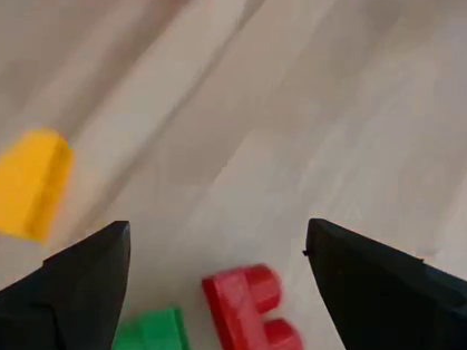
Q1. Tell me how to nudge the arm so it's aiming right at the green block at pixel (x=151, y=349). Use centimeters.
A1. 2.8 left, 9.3 down

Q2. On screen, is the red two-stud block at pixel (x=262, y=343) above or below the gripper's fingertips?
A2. Below

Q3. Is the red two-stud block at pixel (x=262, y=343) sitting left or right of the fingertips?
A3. right

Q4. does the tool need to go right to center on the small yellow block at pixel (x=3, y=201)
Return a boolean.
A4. False

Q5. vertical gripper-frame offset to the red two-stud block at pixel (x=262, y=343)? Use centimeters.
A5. 9.3 down

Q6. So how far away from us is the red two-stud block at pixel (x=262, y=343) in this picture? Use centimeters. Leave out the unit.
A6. 18.6

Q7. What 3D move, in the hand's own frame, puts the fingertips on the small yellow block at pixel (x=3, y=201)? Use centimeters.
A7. 11.3 left, 3.0 down, 8.8 forward

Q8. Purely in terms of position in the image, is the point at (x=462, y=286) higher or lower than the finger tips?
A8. Lower

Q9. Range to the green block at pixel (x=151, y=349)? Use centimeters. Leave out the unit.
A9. 18.4

